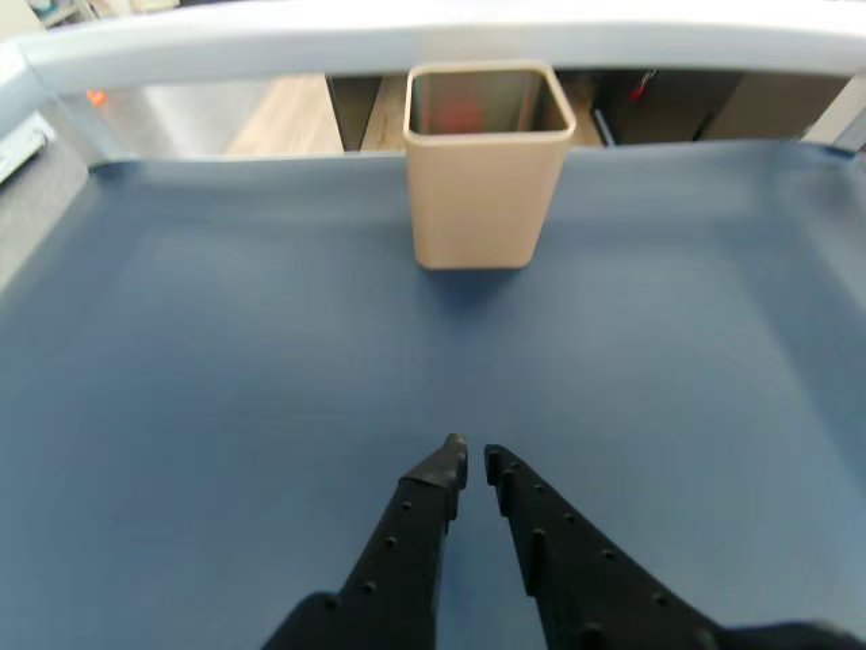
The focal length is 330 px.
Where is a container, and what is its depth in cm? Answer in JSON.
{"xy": [467, 188], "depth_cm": 17.4}
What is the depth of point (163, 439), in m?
0.193
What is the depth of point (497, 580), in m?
0.152
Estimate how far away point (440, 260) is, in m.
0.224
